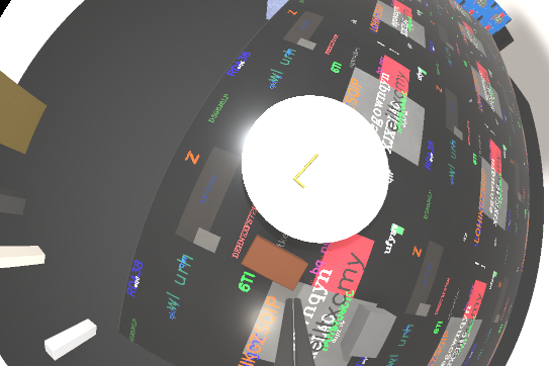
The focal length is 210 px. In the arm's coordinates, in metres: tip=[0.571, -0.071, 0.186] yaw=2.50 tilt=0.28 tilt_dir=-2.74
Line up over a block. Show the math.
Block: pixel (274, 263)
Going straight down, the gripper lands at: (280, 273)
Offset right in the image ≈ -0.008 m
Offset up in the image ≈ 0.012 m
Image right, in the arm's axes = (cos(yaw), sin(yaw)) = (cos(2.50), sin(2.50)) = (-0.801, 0.598)
Image up, in the arm's axes = (-sin(yaw), cos(yaw)) = (-0.598, -0.801)
Move = offset right × image right + offset up × image up = -0.008 × (-0.801, 0.598) + 0.012 × (-0.598, -0.801) = (-0.001, -0.014) m
Goal = tip + move = (0.571, -0.071) + (-0.001, -0.014) = (0.570, -0.085) m
Length of the move = √((-0.001)² + (-0.014)²) = 0.014 m
Already lined up (within 0.02 m)? 0.014 < 0.02, so yes
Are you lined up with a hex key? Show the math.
Hex key: pixel (303, 169)
Going straight down, the gripper lands at: (280, 273)
Offset right in the image ≈ 0.037 m
Offset up in the image ≈ 0.129 m
Image right, in the arm's axes = (cos(yaw), sin(yaw)) = (cos(2.50), sin(2.50)) = (-0.801, 0.598)
Image up, in the arm's axes = (-sin(yaw), cos(yaw)) = (-0.598, -0.801)
Move = offset right × image right + offset up × image up = 0.037 × (-0.801, 0.598) + 0.129 × (-0.598, -0.801) = (-0.107, -0.081) m
Goal = tip + move = (0.571, -0.071) + (-0.107, -0.081) = (0.464, -0.152) m
Length of the move = √((-0.107)² + (-0.081)²) = 0.134 m
Lined up (within 0.02 m)? 0.134 ≥ 0.02, so no
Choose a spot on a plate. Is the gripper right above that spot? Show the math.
Plate: pixel (328, 181)
Going straight down, the gripper lands at: (280, 273)
Offset right in the image ≈ 0.072 m
Offset up in the image ≈ 0.114 m
Image right, in the arm's axes = (cos(yaw), sin(yaw)) = (cos(2.50), sin(2.50)) = (-0.801, 0.598)
Image up, in the arm's axes = (-sin(yaw), cos(yaw)) = (-0.598, -0.801)
Move = offset right × image right + offset up × image up = 0.072 × (-0.801, 0.598) + 0.114 × (-0.598, -0.801) = (-0.126, -0.048) m
Goal = tip + move = (0.571, -0.071) + (-0.126, -0.048) = (0.445, -0.119) m
Length of the move = √((-0.126)² + (-0.048)²) = 0.135 m
Lined up (within 0.02 m)? 0.135 ≥ 0.02, so no
